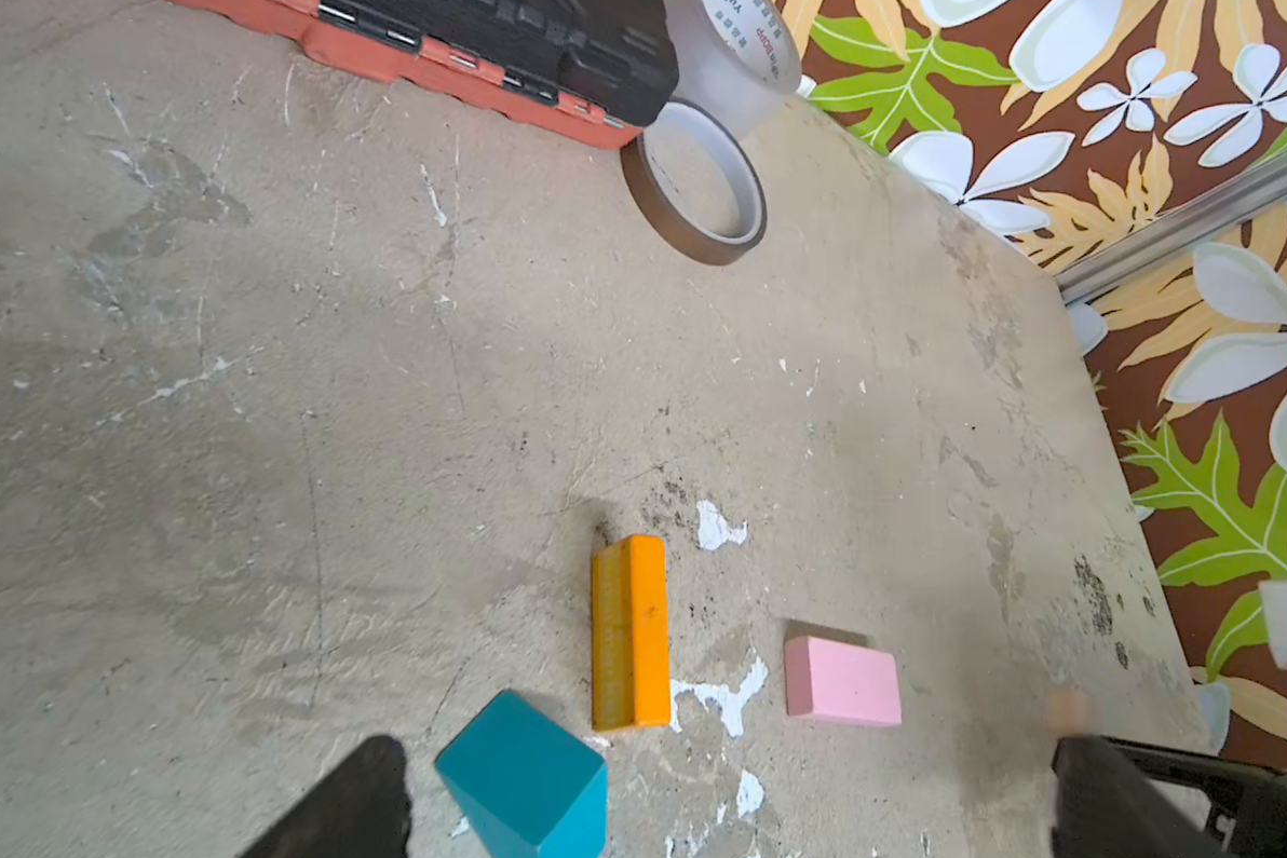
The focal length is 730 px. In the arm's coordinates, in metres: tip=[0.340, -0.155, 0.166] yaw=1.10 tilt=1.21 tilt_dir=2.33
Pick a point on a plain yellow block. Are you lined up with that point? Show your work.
Plain yellow block: pixel (633, 631)
Where the gripper would land, going straight down: (328, 856)
Gap right in the image ≈ 0.070 m
Gap up in the image ≈ 0.061 m
Image right, in the arm's axes = (cos(yaw), sin(yaw)) = (cos(1.10), sin(1.10)) = (0.454, 0.891)
Image up, in the arm's axes = (-sin(yaw), cos(yaw)) = (-0.891, 0.454)
Move = gap right · image right + gap up · image up = 0.070 · (0.454, 0.891) + 0.061 · (-0.891, 0.454) = (-0.023, 0.090) m
Goal = tip + move = (0.340, -0.155) + (-0.023, 0.090) = (0.317, -0.065) m
Length of the move = √((-0.023)² + 0.090²) = 0.093 m
Lined up (within 0.02 m)? 0.093 ≥ 0.02, so no
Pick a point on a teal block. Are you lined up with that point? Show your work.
Teal block: pixel (525, 775)
Where the gripper would land, going straight down: (328, 856)
Gap right in the image ≈ 0.043 m
Gap up in the image ≈ 0.020 m
Image right, in the arm's axes = (cos(yaw), sin(yaw)) = (cos(1.10), sin(1.10)) = (0.454, 0.891)
Image up, in the arm's axes = (-sin(yaw), cos(yaw)) = (-0.891, 0.454)
Move = gap right · image right + gap up · image up = 0.043 · (0.454, 0.891) + 0.020 · (-0.891, 0.454) = (0.002, 0.047) m
Goal = tip + move = (0.340, -0.155) + (0.002, 0.047) = (0.342, -0.108) m
Length of the move = √(0.002² + 0.047²) = 0.047 m
Lined up (within 0.02 m)? 0.047 ≥ 0.02, so no
